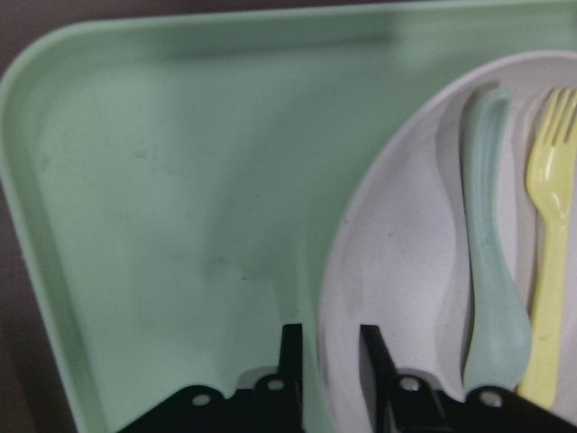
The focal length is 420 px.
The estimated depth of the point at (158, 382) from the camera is 0.19 m.
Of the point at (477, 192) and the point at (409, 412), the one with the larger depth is the point at (477, 192).
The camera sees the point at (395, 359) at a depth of 0.20 m.
